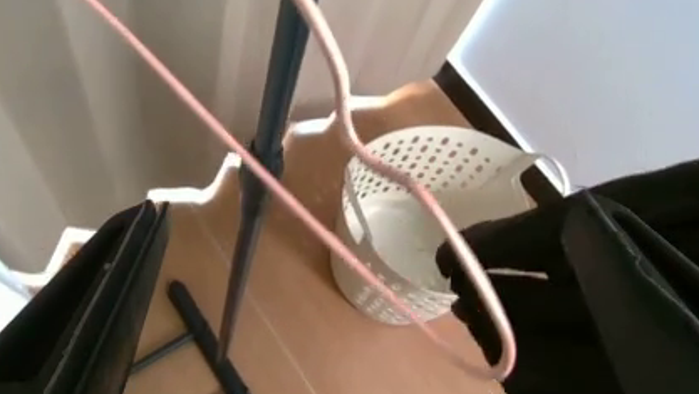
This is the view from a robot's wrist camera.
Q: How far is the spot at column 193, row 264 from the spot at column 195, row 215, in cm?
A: 12.2 cm
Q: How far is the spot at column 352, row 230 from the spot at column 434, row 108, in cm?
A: 52.1 cm
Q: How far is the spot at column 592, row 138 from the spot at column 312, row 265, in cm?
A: 72.3 cm
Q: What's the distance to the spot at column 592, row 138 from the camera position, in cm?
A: 132.7 cm
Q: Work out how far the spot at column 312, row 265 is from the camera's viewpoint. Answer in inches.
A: 50.1 in
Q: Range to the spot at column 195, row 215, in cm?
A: 125.9 cm
